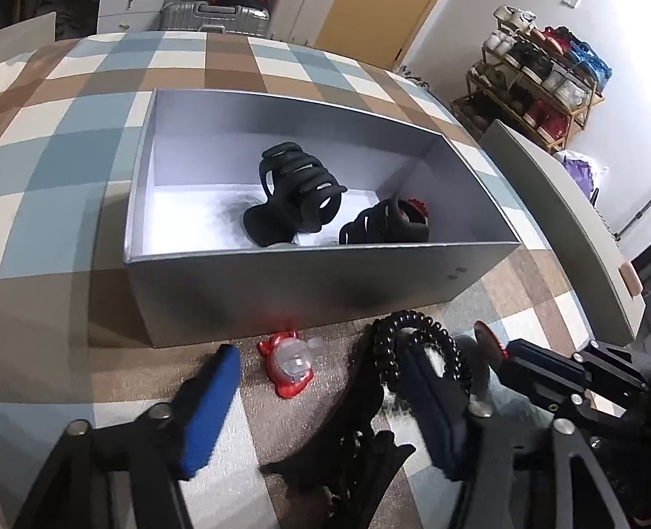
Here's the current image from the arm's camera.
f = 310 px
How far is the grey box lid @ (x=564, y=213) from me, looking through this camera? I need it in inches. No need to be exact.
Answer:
13
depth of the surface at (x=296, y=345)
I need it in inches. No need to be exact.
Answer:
5
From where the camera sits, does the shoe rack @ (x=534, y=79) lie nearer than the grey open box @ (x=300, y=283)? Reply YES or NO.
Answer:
NO.
